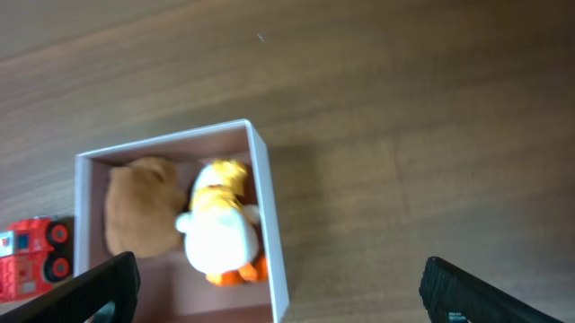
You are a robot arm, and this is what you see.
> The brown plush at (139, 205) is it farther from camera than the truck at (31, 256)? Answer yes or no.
no
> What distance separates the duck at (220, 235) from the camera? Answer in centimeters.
29.1cm
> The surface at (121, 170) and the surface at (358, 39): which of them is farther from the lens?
the surface at (358, 39)
